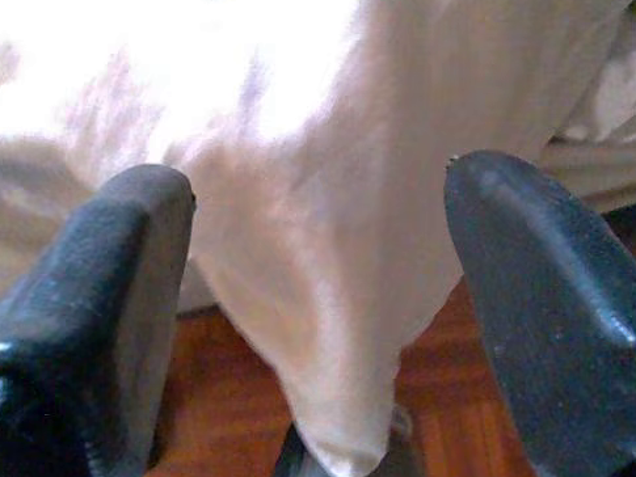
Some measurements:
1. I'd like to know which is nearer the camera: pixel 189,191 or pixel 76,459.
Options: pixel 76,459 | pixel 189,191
pixel 76,459
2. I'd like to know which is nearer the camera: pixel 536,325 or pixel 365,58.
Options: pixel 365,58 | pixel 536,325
pixel 536,325
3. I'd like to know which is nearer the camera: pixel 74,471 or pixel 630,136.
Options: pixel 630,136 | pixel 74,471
pixel 74,471
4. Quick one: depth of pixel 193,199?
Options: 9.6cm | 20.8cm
9.6cm
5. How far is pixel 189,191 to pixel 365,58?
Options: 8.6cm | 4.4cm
4.4cm
